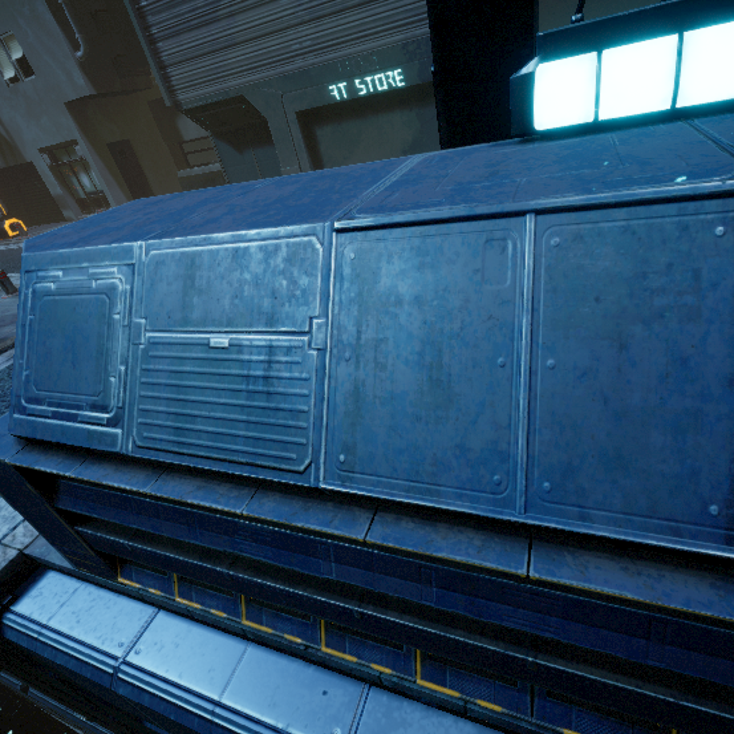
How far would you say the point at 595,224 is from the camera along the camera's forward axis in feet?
3.73

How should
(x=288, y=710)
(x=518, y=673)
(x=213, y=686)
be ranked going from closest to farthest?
(x=518, y=673) < (x=288, y=710) < (x=213, y=686)

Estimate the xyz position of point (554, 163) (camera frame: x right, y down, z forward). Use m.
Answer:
(0.69, -0.75, 1.53)

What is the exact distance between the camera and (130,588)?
284 cm

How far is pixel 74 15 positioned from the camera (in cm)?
1433

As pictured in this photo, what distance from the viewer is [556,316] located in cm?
117

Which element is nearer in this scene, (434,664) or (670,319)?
(670,319)

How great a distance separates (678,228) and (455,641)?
1574 millimetres

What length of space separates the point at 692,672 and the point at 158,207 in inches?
128

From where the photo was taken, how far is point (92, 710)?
4506 mm

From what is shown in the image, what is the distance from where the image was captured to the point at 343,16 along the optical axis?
9.51 m

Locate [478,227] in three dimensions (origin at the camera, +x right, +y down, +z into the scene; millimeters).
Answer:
(342, -427, 1271)

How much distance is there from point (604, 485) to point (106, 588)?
3336mm

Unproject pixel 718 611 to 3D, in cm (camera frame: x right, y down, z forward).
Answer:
(84, 58, 100)

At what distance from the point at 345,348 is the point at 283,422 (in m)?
0.36

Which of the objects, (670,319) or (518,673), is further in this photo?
(518,673)

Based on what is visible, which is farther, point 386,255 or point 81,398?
point 81,398

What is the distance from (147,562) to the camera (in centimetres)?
242

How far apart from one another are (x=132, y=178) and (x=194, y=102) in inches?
312

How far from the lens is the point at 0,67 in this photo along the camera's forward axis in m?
15.7

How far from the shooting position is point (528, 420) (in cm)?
120

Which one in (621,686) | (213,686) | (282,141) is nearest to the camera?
(621,686)

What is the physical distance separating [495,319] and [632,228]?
0.42m
